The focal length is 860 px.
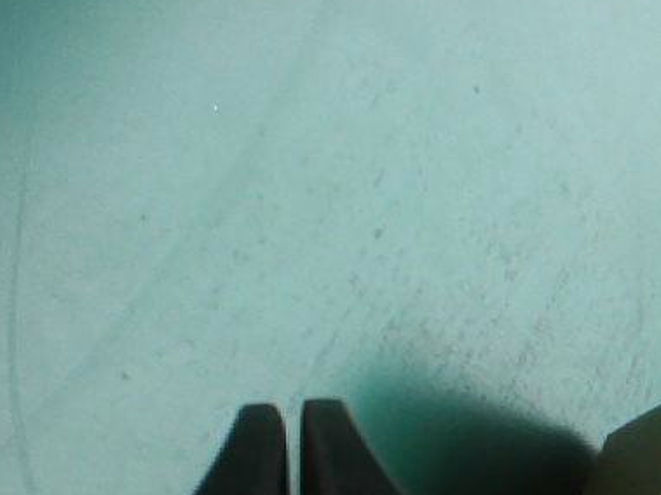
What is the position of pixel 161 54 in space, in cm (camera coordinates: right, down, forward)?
(-5.5, -6.3, 27.9)

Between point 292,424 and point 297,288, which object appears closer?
point 292,424

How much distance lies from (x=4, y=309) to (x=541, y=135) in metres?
0.241

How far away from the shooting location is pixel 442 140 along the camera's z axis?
34.9cm

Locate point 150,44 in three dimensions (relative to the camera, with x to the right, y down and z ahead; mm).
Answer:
(-58, -66, 277)

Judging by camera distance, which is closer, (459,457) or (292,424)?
(292,424)

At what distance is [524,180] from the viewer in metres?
0.375

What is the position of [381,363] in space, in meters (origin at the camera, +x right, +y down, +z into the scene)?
(0.019, 0.043, 0.322)

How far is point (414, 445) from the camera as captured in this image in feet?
1.080

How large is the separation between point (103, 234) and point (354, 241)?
9.7 cm

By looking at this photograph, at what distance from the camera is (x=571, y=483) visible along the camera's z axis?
377mm

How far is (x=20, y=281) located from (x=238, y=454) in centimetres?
16.9

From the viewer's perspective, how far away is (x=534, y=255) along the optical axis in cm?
37.5

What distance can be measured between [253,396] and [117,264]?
65mm

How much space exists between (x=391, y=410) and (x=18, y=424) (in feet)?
0.451

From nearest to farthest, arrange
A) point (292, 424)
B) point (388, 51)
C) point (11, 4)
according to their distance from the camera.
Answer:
point (292, 424)
point (11, 4)
point (388, 51)

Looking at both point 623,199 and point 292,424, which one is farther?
point 623,199

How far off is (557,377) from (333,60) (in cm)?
16.8

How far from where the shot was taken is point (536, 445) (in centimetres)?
36.7

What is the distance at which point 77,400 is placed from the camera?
255 millimetres

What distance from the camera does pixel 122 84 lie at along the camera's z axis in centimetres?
27.1

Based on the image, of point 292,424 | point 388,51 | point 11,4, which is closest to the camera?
point 292,424

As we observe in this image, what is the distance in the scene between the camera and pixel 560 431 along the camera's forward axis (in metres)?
0.376
